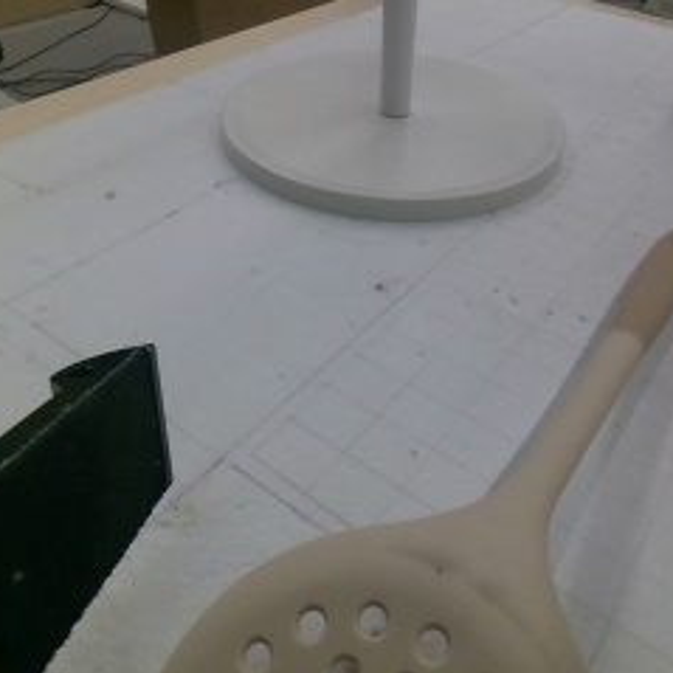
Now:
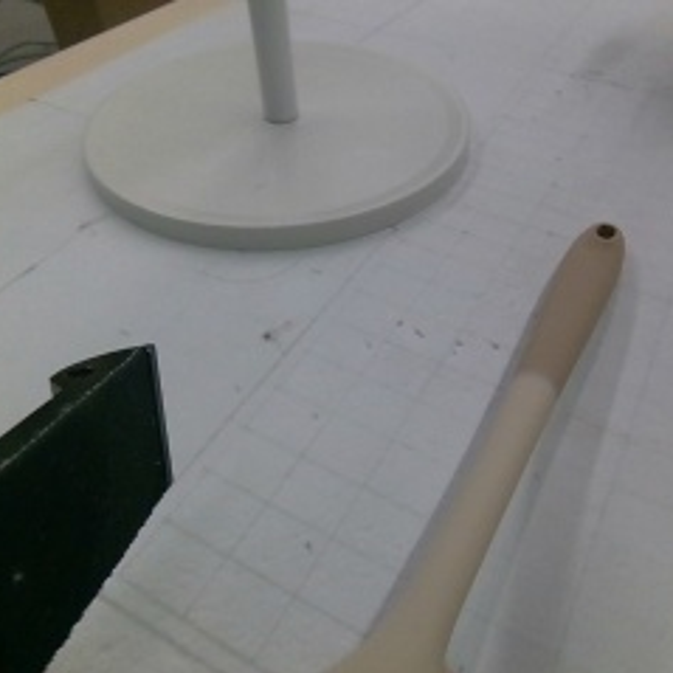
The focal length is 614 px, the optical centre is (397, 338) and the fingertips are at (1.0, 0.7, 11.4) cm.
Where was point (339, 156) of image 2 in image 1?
[446, 149]
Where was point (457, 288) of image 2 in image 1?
[549, 269]
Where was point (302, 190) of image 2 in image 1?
[413, 173]
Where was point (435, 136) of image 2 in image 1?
[533, 143]
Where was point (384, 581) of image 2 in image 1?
[479, 488]
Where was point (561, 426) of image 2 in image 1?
[641, 388]
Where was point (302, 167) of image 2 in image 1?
[413, 155]
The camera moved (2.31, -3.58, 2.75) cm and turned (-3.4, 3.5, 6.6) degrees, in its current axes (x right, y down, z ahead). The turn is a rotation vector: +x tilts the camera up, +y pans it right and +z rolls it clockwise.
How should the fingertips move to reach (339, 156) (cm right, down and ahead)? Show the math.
In image 1: (446, 149)
Lens distortion: small
Without the rotation = (446, 149) rotated by (3.4, -3.5, -6.6) degrees = (385, 106)
Disparity in y = 106 - 156 = -50 px
Pixels from centre = 106 - 338 = -232 px
Depth = (focal length * move down - pixels from centre * move ahead) / disparity = (614 * (-3.58) - (-232) * 2.75) / (-50) = (-2198.12 - (-638)) / (-50) = -1560.12 / (-50) = 31.2 cm
Right of the camera = (x - centre x) * depth / focal length = (339 - 397) * 31.2 / 614 = -2.9 cm
Down from the camera = (y - centre y) * depth / focal length = (156 - 338) * 31.2 / 614 = -9.2 cm
Offset = (right, down, depth) - fingertips = (-2.9, -9.2, 31.2) - (1.0, 0.7, 11.4) = (-3.9, -9.9, 19.8) cm
Between the fingers? no
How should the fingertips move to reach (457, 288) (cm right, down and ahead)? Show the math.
In image 1: (549, 269)
Lens distortion: small
Without the rotation = (549, 269) rotated by (3.4, -3.5, -6.6) degrees = (500, 218)
Disparity in y = 218 - 288 = -70 px
Pixels from centre = 218 - 338 = -120 px
Depth = (focal length * move down - pixels from centre * move ahead) / disparity = (614 * (-3.58) - (-120) * 2.75) / (-70) = (-2198.12 - (-330)) / (-70) = -1868.12 / (-70) = 26.7 cm
Right of the camera = (x - centre x) * depth / focal length = (457 - 397) * 26.7 / 614 = 2.6 cm
Down from the camera = (y - centre y) * depth / focal length = (288 - 338) * 26.7 / 614 = -2.2 cm
Offset = (right, down, depth) - fingertips = (2.6, -2.2, 26.7) - (1.0, 0.7, 11.4) = (1.6, -2.9, 15.3) cm
Between the fingers? no
